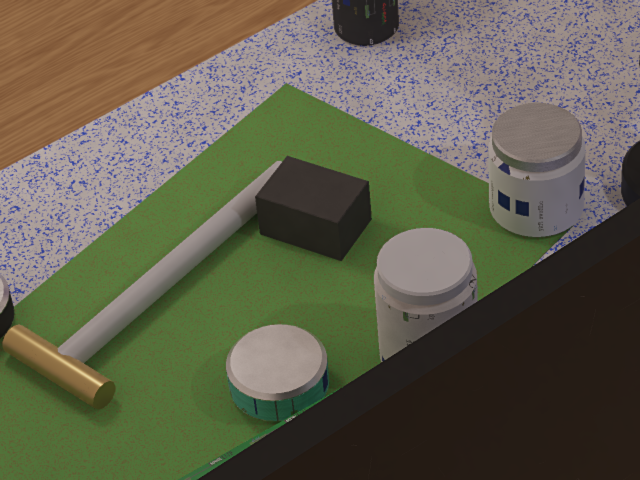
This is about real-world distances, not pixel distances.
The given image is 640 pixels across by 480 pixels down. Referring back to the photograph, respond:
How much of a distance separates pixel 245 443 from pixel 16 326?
0.256 metres

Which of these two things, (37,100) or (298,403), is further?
(37,100)

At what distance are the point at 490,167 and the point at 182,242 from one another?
0.283 meters

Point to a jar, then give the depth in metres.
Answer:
(420,285), 1.633 metres

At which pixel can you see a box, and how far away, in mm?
(314, 208), 1802 mm

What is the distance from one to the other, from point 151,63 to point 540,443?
7.496ft

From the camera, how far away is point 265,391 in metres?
1.673

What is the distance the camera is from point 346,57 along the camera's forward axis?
202.6 cm

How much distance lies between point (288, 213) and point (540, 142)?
0.761ft

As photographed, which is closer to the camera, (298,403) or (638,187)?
(298,403)

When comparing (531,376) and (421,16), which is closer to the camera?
(531,376)

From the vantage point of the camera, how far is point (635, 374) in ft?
3.695

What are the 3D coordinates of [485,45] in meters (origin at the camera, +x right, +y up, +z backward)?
(0.165, 0.193, -2.023)

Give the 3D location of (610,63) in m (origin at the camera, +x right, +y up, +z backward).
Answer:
(0.284, 0.173, -1.990)

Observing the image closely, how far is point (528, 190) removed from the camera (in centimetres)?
178.0

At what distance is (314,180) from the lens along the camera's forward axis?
182.8cm

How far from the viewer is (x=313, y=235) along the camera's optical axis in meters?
1.816

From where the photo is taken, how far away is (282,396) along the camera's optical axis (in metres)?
1.671

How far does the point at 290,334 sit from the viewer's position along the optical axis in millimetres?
1716
